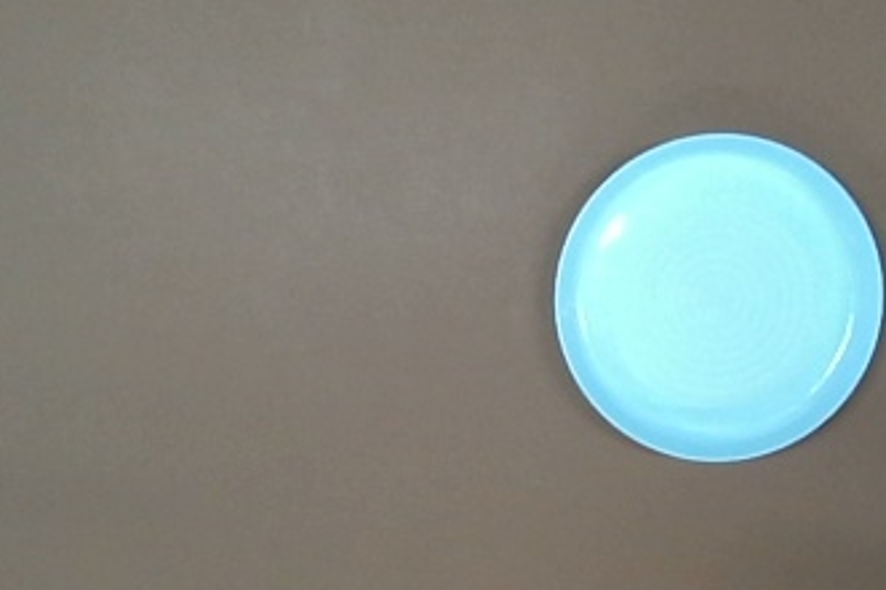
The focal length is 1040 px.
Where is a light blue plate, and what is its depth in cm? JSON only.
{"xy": [719, 278], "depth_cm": 59.8}
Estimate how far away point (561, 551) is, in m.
0.642
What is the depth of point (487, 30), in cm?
59.6
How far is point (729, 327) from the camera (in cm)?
60.2
